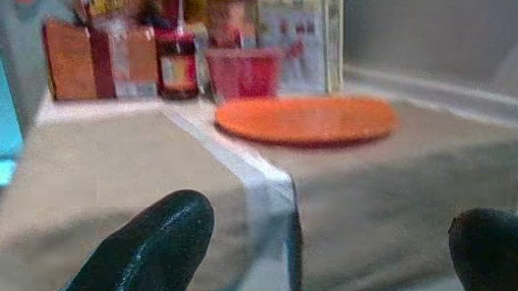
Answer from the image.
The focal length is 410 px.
How wide is the dark jar at (175, 45), so I know how far to open the claw? Answer in inches. 2.2 in.
The dark jar at (175, 45): how long? Answer in inches. 4.1 in.
How far is the dark jar at (175, 45) from where the picture was taken? Answer in inches. 24.7 in.
